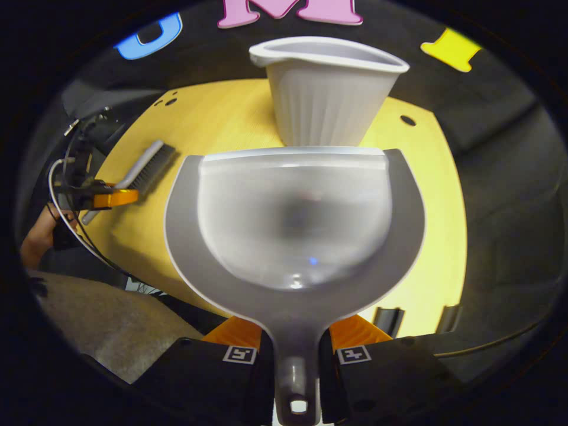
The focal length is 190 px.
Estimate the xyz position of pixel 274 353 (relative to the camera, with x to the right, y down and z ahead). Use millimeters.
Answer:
(-6, 78, 69)

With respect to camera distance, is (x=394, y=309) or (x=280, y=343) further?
(x=394, y=309)

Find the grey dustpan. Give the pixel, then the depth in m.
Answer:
(293, 218), 0.159 m

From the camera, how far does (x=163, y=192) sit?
1.221ft

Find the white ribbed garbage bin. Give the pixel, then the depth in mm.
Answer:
(326, 94), 194 mm

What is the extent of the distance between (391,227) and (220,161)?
171 mm

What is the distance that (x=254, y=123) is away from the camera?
0.421m

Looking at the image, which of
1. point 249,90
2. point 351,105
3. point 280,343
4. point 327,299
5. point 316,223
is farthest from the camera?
point 249,90

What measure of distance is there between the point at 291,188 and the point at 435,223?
0.328 m

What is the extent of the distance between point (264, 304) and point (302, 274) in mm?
42

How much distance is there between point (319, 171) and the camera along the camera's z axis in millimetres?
164

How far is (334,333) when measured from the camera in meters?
0.082

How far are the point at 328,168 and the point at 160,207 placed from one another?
37.3 cm

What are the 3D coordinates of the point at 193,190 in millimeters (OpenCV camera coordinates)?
(-86, -25, 165)

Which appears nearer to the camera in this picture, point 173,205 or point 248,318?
point 248,318

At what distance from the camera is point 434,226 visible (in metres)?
0.291

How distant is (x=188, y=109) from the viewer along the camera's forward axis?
1.603 ft

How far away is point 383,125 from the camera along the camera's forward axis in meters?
0.395

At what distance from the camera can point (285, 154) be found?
164 mm
